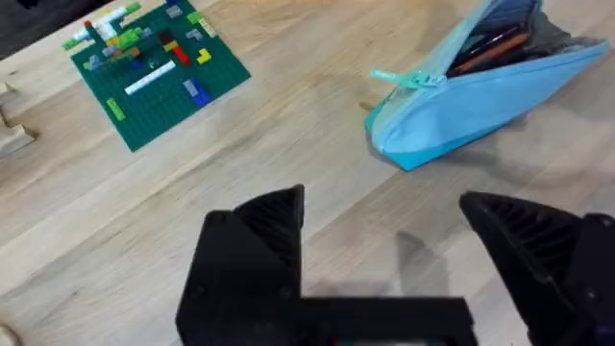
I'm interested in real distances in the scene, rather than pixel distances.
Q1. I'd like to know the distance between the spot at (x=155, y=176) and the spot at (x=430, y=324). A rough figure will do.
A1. ~35 cm

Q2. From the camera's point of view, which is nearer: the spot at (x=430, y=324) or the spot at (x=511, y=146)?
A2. the spot at (x=430, y=324)

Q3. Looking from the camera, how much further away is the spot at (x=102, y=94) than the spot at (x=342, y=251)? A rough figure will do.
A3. ~7 cm

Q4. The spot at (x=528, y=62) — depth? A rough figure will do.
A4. ~30 cm

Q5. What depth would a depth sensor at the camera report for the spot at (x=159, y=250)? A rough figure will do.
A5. ~35 cm

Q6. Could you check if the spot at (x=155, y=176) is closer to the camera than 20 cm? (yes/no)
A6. no

